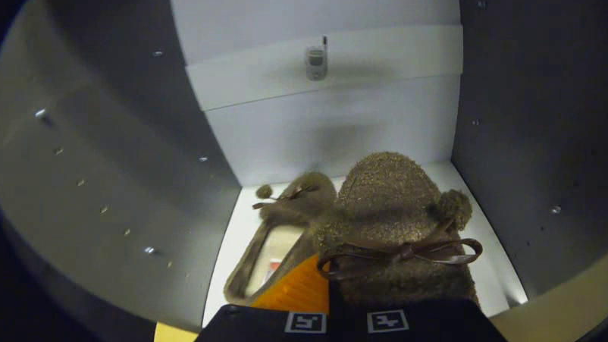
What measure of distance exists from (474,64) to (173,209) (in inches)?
14.74

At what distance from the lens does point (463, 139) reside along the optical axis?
27.9cm

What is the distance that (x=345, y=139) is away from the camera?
330mm

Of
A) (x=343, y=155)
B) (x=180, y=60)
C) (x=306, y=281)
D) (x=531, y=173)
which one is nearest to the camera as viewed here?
(x=306, y=281)

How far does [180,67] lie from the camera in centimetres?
25.8

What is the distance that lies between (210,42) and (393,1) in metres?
0.219

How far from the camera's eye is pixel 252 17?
22.3 cm

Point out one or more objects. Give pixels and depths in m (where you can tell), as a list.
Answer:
- pale back panel (327, 139): 0.332 m
- brown fuzzy shoe (392, 214)
- small metal fitting (315, 61): 0.257 m
- white cabinet floor (498, 271): 0.188 m
- thin brown bow (403, 252)
- lighter horizontal rail (388, 55): 0.242 m

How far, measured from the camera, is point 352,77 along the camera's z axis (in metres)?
0.267

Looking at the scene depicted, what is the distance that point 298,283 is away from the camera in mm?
104

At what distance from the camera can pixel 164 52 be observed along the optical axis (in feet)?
0.739

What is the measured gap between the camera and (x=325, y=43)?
240mm

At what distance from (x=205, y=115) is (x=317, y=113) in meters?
0.156

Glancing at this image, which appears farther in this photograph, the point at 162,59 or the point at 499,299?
the point at 162,59

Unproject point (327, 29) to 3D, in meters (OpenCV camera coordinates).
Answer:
(0.019, -0.174, 0.228)

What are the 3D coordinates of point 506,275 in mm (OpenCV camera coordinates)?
(207, 144, 179)

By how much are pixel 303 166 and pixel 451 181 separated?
21.8cm

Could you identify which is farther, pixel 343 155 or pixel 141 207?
pixel 343 155
